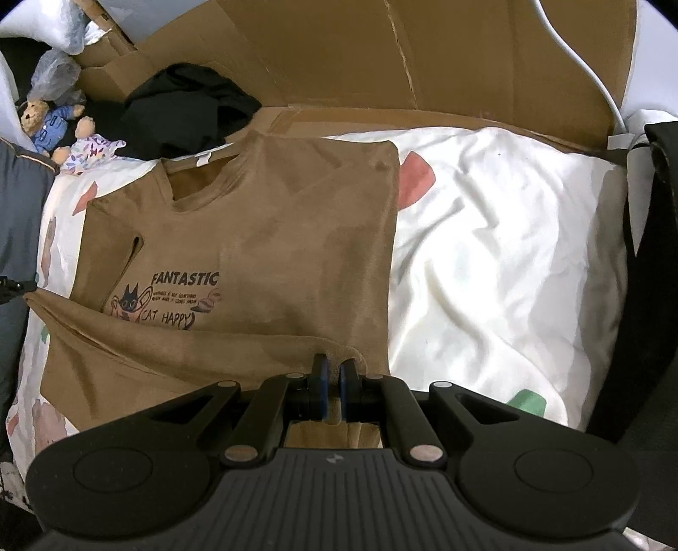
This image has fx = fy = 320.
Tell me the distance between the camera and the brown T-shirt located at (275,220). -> approximately 29.7 cm
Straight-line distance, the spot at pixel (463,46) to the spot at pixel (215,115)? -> approximately 37.3 cm
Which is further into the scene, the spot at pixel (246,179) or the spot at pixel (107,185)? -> the spot at pixel (107,185)
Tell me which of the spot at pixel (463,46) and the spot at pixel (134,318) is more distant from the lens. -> the spot at pixel (134,318)
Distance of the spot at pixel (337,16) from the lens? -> approximately 24.3 cm
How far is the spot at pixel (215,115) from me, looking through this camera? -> approximately 41.6 cm
